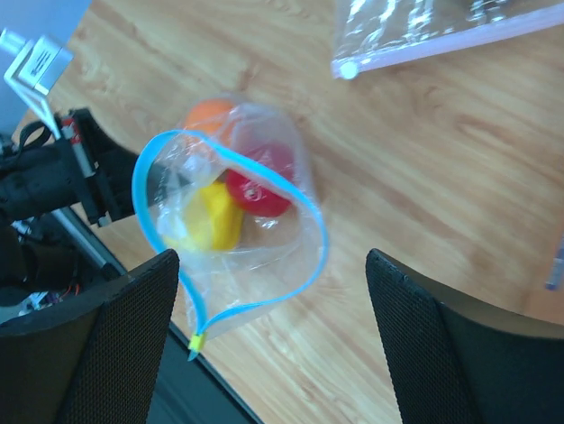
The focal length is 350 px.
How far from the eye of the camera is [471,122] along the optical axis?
0.33 meters

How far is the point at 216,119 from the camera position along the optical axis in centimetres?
32.4

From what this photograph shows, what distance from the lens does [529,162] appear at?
0.30 meters

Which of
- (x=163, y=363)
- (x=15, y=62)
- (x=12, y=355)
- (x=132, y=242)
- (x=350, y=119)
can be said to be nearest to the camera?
(x=12, y=355)

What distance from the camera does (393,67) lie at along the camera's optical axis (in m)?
0.36

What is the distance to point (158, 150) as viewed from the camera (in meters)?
0.29

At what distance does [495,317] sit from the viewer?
7.9 centimetres

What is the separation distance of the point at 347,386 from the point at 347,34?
33.6 centimetres

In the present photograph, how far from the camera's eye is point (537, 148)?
0.998 feet

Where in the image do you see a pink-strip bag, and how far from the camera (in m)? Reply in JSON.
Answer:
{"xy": [423, 32], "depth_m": 0.315}

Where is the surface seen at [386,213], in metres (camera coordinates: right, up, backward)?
(0.102, -0.001, -0.343)

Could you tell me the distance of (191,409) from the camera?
38.7cm

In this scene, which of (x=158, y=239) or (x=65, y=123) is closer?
(x=65, y=123)

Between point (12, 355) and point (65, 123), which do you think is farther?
point (65, 123)

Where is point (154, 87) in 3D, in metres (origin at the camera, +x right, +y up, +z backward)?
(-0.172, 0.168, -0.465)

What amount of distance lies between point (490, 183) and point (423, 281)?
0.26 metres

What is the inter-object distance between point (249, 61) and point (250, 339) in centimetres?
32.1

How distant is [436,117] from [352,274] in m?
0.17
